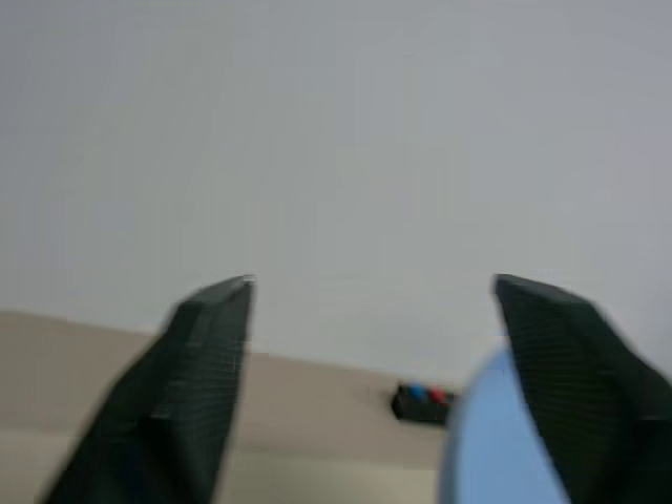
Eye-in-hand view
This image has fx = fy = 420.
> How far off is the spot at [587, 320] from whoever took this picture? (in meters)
0.07
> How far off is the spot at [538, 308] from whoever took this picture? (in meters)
0.08
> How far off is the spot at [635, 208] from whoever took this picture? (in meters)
0.81
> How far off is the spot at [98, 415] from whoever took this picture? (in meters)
0.06
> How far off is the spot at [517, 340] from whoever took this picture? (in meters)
0.09
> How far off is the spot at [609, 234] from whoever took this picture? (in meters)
0.81
